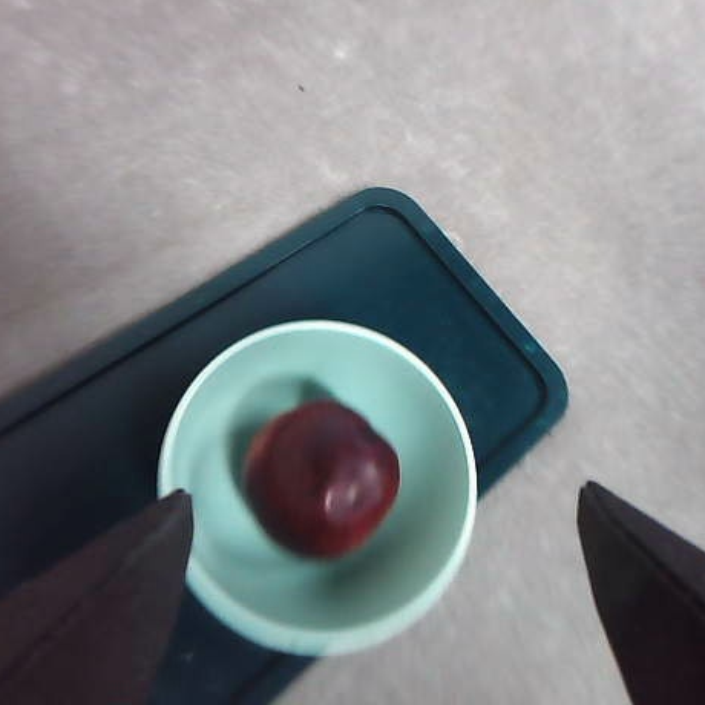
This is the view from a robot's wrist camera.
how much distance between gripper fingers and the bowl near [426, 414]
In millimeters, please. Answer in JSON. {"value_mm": 179}
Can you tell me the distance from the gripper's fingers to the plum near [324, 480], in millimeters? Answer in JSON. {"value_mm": 142}
